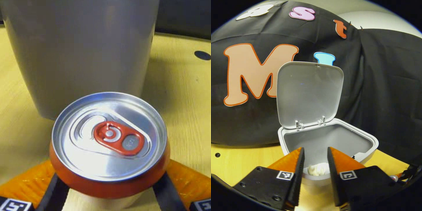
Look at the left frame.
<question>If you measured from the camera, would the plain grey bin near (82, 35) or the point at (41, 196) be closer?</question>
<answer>The nearer one is the point at (41, 196).</answer>
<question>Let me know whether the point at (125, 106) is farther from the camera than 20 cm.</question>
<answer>no</answer>
